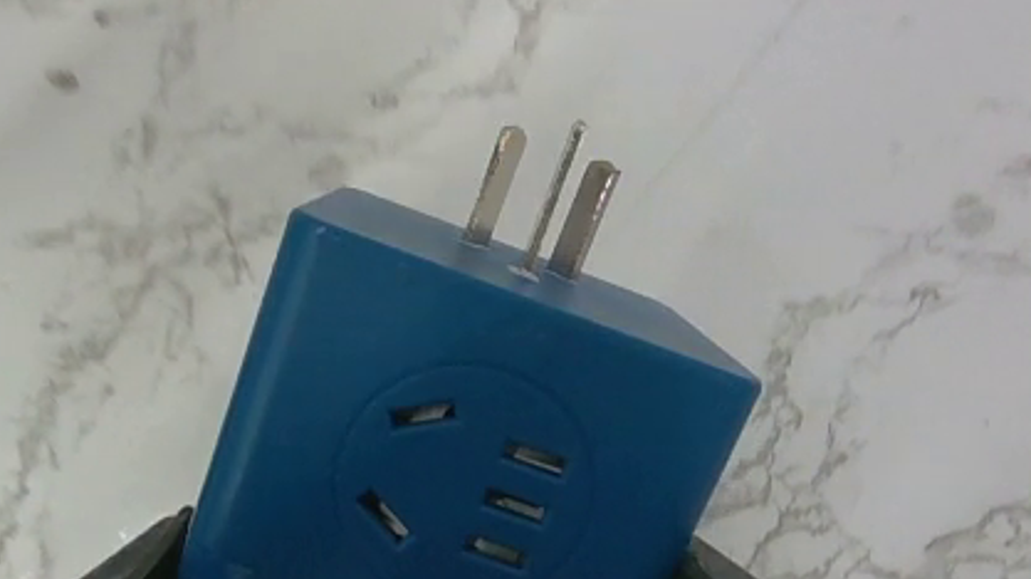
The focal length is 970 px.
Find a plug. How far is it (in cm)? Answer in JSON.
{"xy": [475, 444], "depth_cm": 11.1}
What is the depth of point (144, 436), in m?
0.280
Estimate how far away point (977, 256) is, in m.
0.284
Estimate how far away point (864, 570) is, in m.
0.265
